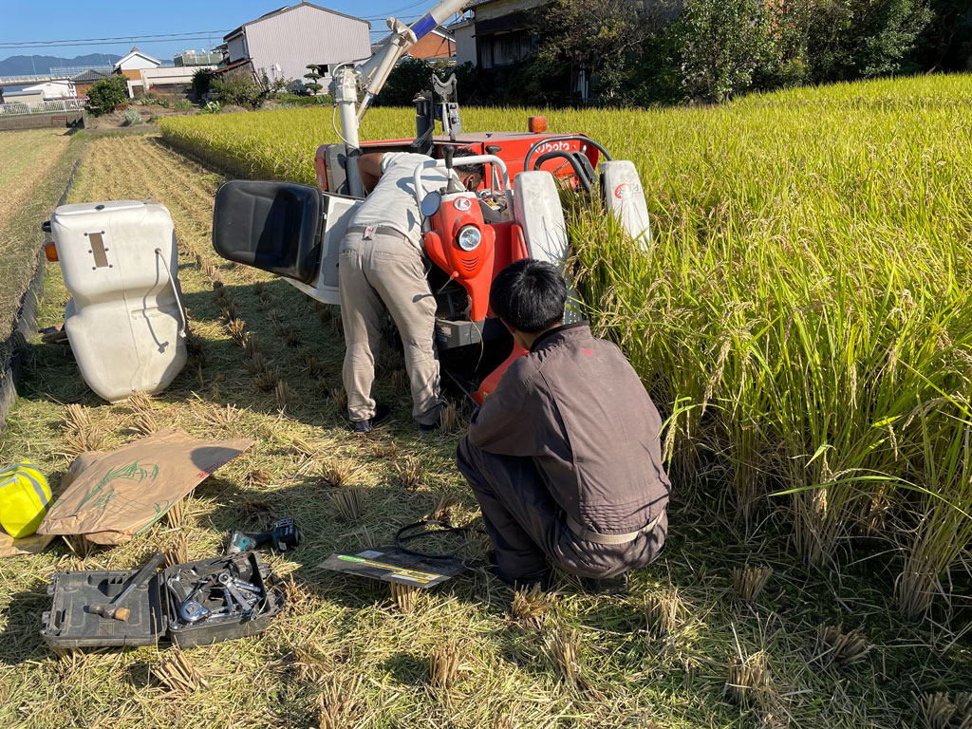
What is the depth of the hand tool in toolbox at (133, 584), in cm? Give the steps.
Edges: (89, 612), (164, 554)
Physical span ≈ 33.2 cm
Span in the image = √((164 − 89)² + (612 − 554)²) = 95 px
Focal length ≈ 680 px
Distance = focal length × physical span / span in the image = 680 × 33.2 / 95 = 237.6 cm
